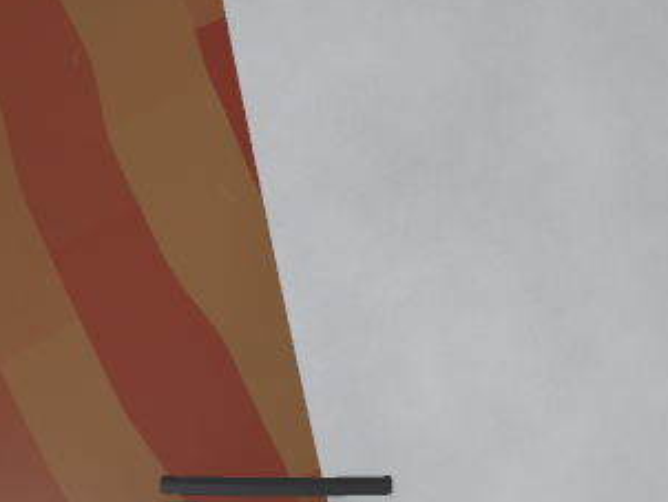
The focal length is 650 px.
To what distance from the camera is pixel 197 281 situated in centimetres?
13.3

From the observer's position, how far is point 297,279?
0.132m

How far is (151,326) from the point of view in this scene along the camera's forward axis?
132 millimetres

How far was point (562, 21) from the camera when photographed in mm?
135

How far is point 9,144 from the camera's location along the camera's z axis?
13.4 centimetres

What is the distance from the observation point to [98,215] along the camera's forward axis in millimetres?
133

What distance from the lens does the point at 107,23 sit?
135 mm

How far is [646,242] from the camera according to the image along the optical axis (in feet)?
0.436

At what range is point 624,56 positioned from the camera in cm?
13.5
